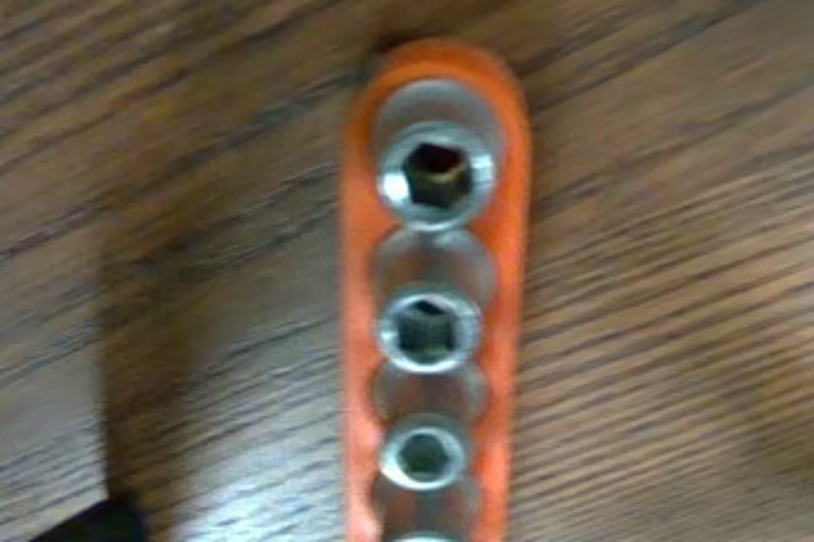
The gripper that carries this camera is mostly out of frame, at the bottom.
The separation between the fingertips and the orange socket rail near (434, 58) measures 2.3 inches.
